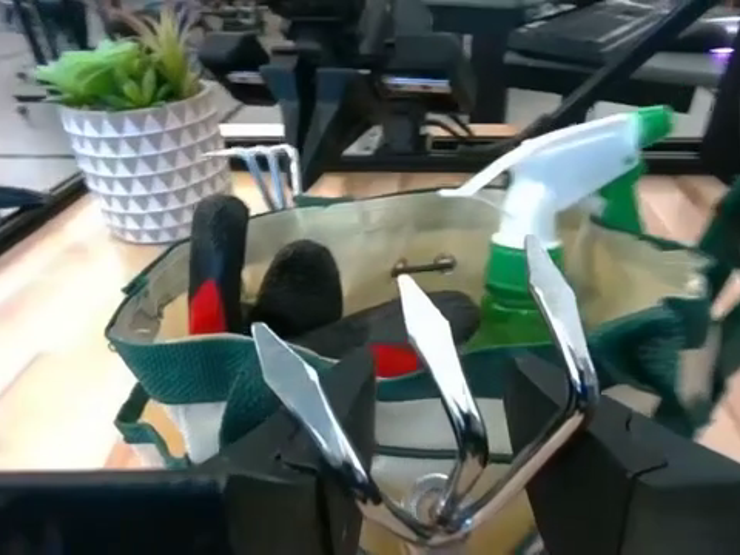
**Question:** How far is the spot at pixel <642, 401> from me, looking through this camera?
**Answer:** roughly 13.1 cm

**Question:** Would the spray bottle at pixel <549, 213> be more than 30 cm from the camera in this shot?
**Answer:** no

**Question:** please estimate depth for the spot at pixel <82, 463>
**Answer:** roughly 28.5 cm

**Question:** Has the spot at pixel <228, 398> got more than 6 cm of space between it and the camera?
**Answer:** yes

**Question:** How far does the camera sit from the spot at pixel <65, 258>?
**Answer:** roughly 47.3 cm

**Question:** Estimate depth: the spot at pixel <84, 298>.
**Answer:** roughly 41.8 cm

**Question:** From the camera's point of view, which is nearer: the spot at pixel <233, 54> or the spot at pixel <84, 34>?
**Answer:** the spot at pixel <233, 54>

